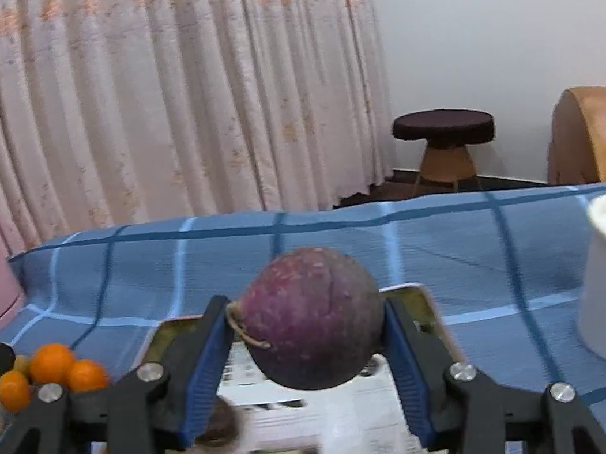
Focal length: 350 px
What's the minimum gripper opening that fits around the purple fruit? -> approximately 4.4 cm
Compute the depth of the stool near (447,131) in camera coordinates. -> approximately 175.9 cm
